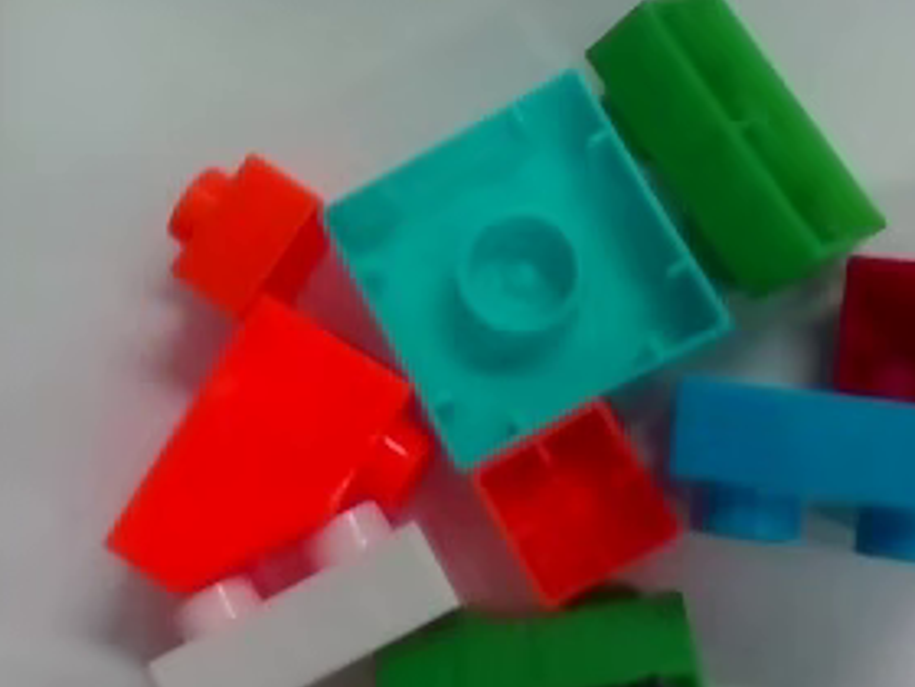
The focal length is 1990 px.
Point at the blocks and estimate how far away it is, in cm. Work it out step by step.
Location: (573, 338)
Edges: (391, 349), (658, 196)
Size in pixels = sqrt((658 - 391)^2 + (349 - 196)^2) = 308 px
Actual size ≈ 3.1 cm
Depth = focal length * actual size / size in pixels = 1990 * 3.1 / 308 = 20.0 cm
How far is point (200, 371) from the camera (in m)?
0.220
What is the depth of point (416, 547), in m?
0.200
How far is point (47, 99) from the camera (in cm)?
22.8
